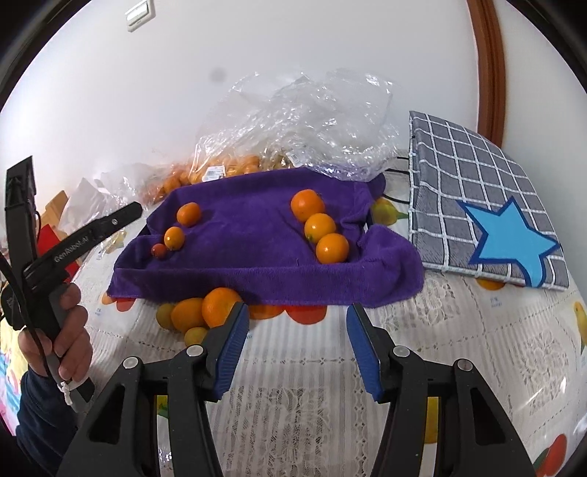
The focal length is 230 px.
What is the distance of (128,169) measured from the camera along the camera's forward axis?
13.65 inches

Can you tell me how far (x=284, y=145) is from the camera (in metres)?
0.36

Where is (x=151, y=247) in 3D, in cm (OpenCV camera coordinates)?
(-22.0, -0.4, 28.9)

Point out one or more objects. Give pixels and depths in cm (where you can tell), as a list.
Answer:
- purple towel [250,235]: 28.2 cm
- blue star [484,213]: 21.4 cm
- lace tablecloth [428,330]

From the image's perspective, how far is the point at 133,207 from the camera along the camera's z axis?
6.93 inches

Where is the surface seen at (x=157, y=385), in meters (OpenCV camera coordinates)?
(-0.048, 0.046, 0.056)

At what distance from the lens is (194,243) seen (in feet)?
0.95

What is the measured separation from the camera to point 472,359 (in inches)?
5.05

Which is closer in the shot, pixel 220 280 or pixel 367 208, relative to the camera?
pixel 220 280

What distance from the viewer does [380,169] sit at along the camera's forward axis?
27.1cm

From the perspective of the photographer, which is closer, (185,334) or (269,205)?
(185,334)

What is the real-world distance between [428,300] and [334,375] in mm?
108

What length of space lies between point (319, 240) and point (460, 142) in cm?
30.7

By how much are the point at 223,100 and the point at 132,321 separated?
0.40 meters

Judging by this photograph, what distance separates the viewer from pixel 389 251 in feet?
0.58

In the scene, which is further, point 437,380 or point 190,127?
point 190,127

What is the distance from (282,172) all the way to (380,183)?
0.15m

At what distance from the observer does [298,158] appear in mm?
335
